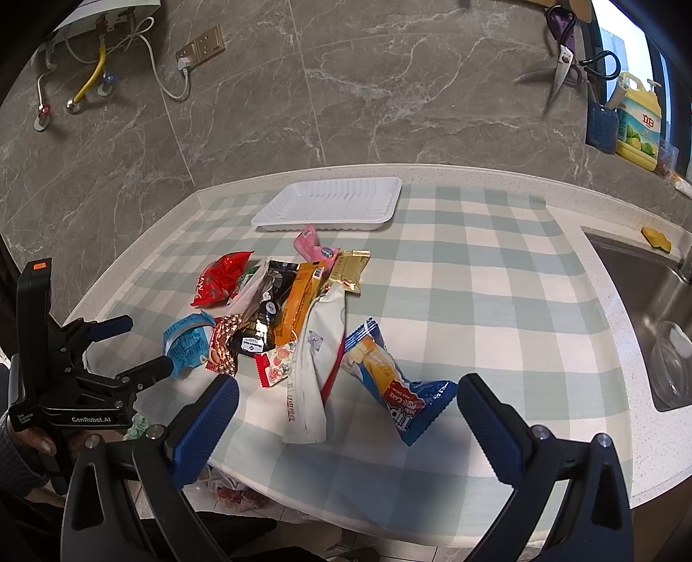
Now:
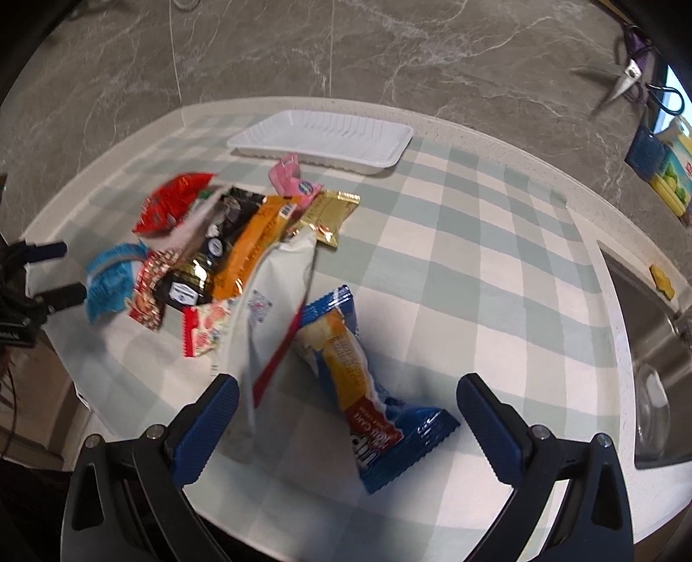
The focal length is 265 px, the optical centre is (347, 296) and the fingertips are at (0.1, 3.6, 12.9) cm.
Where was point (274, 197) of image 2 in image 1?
[305, 264]
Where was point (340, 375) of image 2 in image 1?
[376, 373]
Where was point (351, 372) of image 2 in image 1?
[383, 368]
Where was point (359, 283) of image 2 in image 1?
[380, 315]
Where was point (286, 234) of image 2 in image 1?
[320, 291]
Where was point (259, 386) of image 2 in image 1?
[323, 394]
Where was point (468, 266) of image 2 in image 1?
[461, 285]
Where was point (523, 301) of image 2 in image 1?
[511, 300]
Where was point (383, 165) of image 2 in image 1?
[383, 220]
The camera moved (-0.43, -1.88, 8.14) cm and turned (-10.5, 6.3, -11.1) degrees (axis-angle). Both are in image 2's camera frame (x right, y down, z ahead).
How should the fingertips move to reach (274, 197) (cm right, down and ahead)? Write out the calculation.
In image 1: (305, 264)
Lens distortion: too large to triangulate
Depth: about 24.8 cm
Right of the camera: about -7.4 cm
Down from the camera: about -10.1 cm
Offset = (right, down, depth) - fingertips = (-7.4, -10.1, 24.8) - (0.1, 3.6, 12.9) = (-7.5, -13.7, 11.9) cm
Would the fingertips close on that exact spot? no
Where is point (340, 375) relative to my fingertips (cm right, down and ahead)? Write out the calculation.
In image 1: (376, 373)
Lens distortion: small
Without the rotation = (376, 373) rotated by (10.5, -6.3, 11.1) degrees = (336, 324)
Disparity in y = 324 - 375 = -51 px
Pixels from centre = 324 - 296 = 28 px
Depth = (focal length * move down - pixels from centre * move ahead) / disparity = (265 * (-1.88) - 28 * 8.14) / (-51) = (-498.2 - 227.92) / (-51) = -726.12 / (-51) = 14.2 cm
Right of the camera: about -0.4 cm
Down from the camera: about 4.4 cm
Offset = (right, down, depth) - fingertips = (-0.4, 4.4, 14.2) - (0.1, 3.6, 12.9) = (-0.5, 0.8, 1.3) cm
Would the fingertips close on that exact spot? maybe
